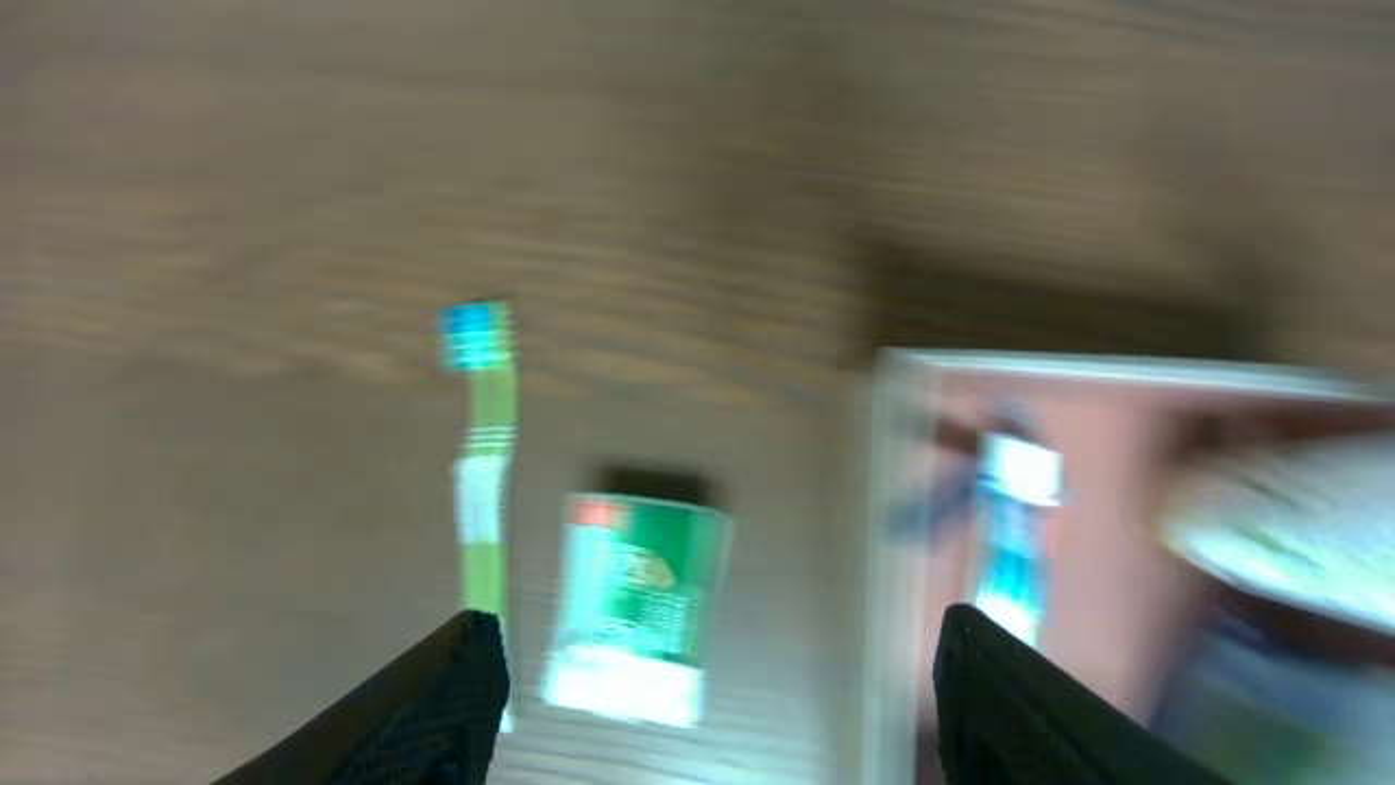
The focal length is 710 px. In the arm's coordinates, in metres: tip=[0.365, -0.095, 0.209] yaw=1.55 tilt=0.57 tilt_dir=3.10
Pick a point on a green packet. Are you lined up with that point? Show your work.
Green packet: at (646, 546)
Where the gripper would land: (691, 531)
Offset right in the image ≈ -0.018 m
Offset up in the image ≈ -0.005 m
Image right, in the arm's axes = (cos(yaw), sin(yaw)) = (cos(1.55), sin(1.55)) = (0.021, 1.000)
Image up, in the arm's axes = (-sin(yaw), cos(yaw)) = (-1.000, 0.021)
Move = offset right × image right + offset up × image up = -0.018 × (0.021, 1.000) + (-0.005) × (-1.000, 0.021) = (0.005, -0.018) m
Goal = tip + move = (0.365, -0.095) + (0.005, -0.018) = (0.370, -0.113) m
Length of the move = √(0.005² + (-0.018)²) = 0.019 m
Lined up (within 0.02 m)? 0.019 < 0.02, so yes
